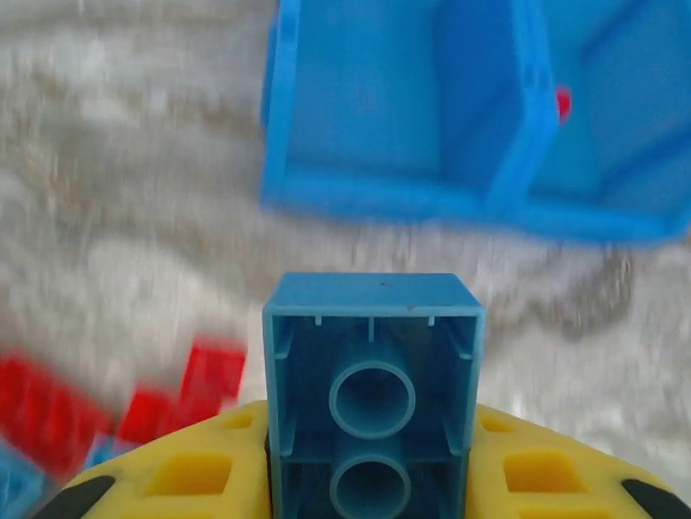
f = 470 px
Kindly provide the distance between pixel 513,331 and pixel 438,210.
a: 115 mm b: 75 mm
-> a
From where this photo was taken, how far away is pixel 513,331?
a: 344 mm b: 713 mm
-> a
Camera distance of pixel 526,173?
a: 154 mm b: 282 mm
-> b
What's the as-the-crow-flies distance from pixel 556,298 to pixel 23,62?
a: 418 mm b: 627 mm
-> a
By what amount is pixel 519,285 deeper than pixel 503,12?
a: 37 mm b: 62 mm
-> b
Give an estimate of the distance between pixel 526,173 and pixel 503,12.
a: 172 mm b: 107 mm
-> b
